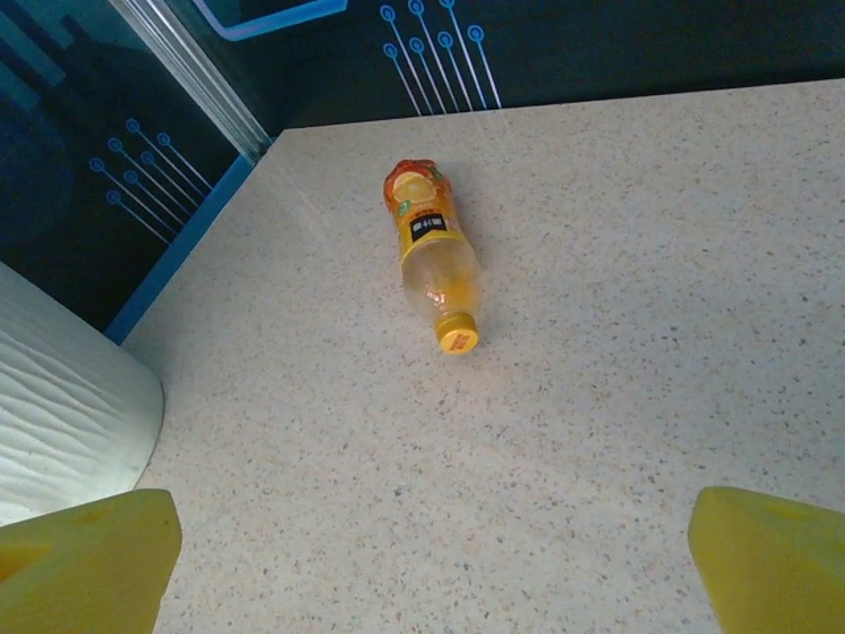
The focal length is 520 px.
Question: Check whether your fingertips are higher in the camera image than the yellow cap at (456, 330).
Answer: no

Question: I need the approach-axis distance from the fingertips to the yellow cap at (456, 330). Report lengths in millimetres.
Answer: 258 mm

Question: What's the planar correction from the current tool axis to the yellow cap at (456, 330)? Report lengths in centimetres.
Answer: right by 2.0 cm / down by 9.5 cm

